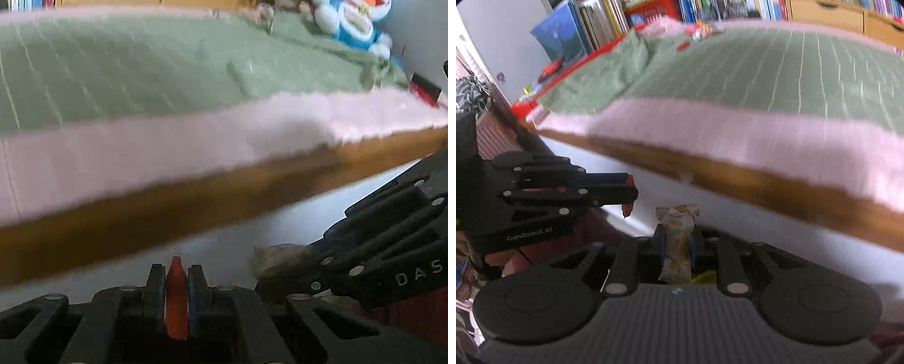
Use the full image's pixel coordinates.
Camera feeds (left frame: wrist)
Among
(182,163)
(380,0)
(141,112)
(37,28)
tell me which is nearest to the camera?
(182,163)

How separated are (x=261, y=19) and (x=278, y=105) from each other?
48.1 centimetres

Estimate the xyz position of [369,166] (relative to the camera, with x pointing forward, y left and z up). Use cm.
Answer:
(36.0, -16.5, 1.8)

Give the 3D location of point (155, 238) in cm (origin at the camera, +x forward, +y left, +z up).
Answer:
(23.7, 4.8, -4.0)

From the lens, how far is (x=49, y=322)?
0.070 meters

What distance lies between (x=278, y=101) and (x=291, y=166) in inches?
3.72

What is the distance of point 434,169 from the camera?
6.87 inches

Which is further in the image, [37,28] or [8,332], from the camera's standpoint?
[37,28]

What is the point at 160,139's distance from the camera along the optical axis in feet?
0.750

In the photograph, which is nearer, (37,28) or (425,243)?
(425,243)

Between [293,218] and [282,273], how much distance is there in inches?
9.51

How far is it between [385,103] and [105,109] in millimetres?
393

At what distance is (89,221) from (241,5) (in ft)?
2.707

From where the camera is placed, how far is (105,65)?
31.4 cm

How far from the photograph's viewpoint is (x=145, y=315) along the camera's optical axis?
0.294 ft

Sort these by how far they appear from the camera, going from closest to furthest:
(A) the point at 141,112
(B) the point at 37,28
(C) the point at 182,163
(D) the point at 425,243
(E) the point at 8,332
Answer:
(E) the point at 8,332
(D) the point at 425,243
(C) the point at 182,163
(A) the point at 141,112
(B) the point at 37,28

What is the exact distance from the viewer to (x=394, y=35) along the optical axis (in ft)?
2.347

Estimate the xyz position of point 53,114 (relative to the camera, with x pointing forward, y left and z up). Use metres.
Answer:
(0.221, 0.122, 0.050)

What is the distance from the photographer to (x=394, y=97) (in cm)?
49.4

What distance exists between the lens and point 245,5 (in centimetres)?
82.8

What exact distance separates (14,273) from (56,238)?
45 mm

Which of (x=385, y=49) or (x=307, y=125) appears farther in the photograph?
(x=385, y=49)

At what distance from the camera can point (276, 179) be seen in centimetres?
25.7
